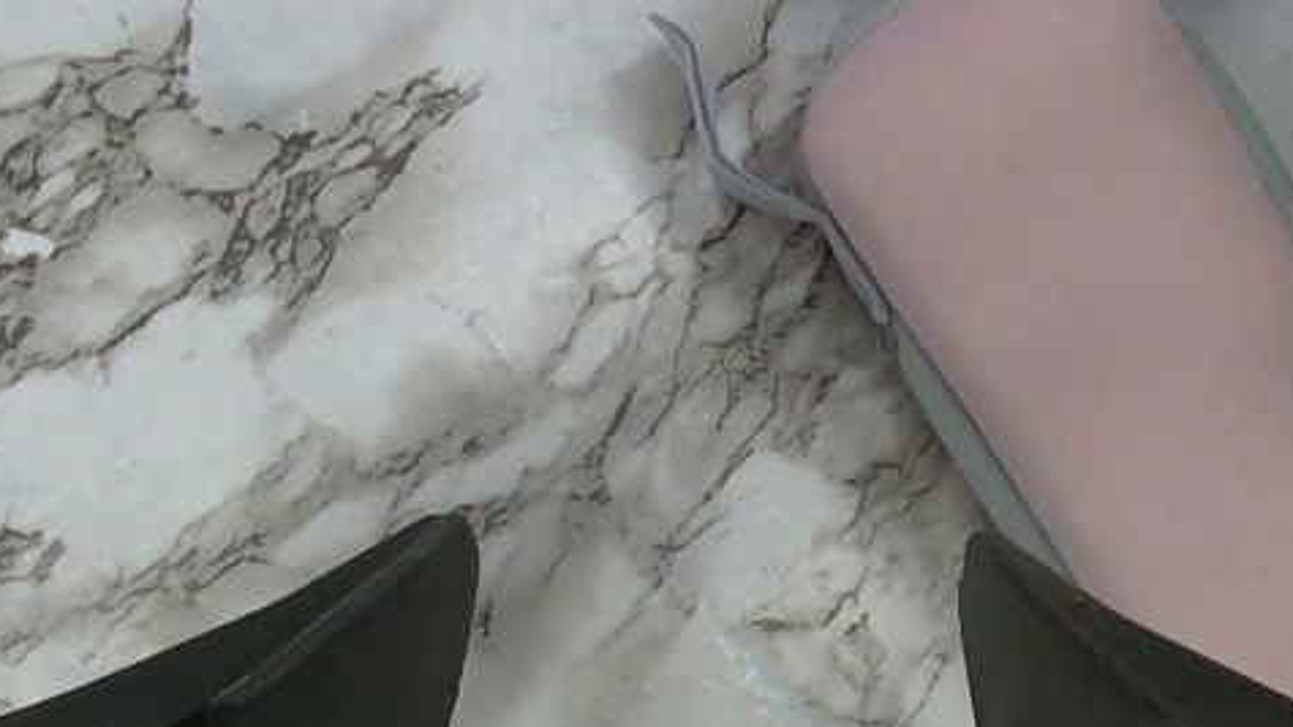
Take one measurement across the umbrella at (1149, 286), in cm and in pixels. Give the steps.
Real size ≈ 8.9 cm
Endpoints: (951, 449), (1286, 175)
Size in pixels = √((1286 − 951)² + (449 − 175)²) = 433 px
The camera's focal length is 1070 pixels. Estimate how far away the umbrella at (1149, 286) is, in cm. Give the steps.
Depth = focal length × real size ÷ size in pixels = 1070 × 8.9 ÷ 433 = 22.0 cm
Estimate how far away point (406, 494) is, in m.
0.219
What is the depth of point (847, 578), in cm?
25.1
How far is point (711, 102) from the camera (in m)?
0.250
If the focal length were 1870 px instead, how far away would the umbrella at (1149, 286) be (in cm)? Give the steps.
Depth = focal length × real size ÷ size in pixels = 1870 × 8.9 ÷ 433 = 38.4 cm
